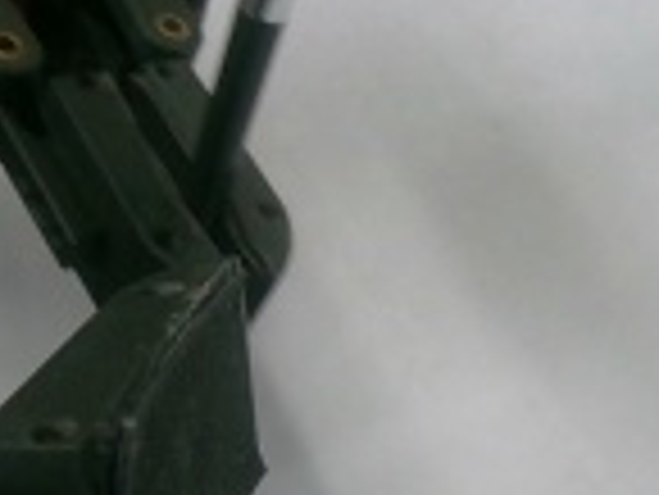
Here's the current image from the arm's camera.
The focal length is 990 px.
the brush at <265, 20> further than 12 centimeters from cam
Yes
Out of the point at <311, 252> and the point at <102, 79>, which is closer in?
The point at <102, 79>, I think.
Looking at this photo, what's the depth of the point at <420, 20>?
31.5 centimeters from the camera.
